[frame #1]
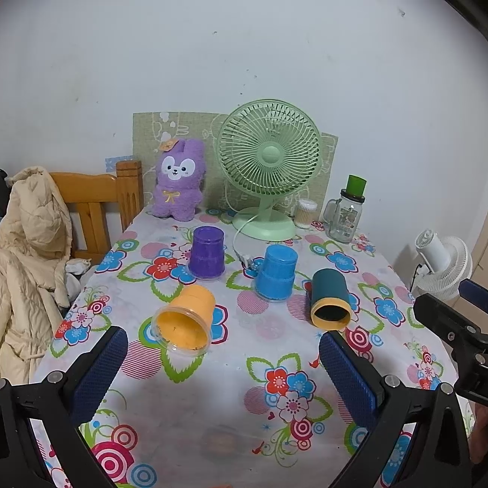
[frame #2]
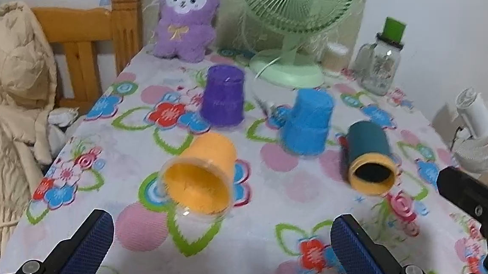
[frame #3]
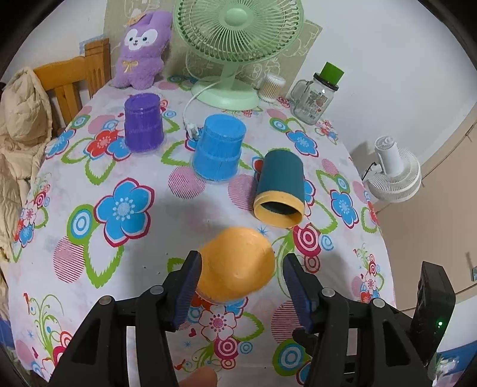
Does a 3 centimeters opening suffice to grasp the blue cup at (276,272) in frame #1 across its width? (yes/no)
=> No.
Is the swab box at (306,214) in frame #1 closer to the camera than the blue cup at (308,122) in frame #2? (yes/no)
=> No.
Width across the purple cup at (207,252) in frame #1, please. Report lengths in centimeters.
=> 6.0 centimeters.
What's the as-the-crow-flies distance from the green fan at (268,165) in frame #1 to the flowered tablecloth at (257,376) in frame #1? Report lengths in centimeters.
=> 36.7 centimeters.
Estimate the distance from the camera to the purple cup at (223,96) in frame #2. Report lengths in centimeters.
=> 35.6 centimeters.
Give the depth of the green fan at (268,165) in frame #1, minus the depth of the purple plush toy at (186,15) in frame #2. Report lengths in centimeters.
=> -9.2 centimeters.
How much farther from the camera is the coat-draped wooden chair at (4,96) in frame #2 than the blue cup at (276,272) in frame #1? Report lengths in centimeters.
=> 12.7 centimeters.
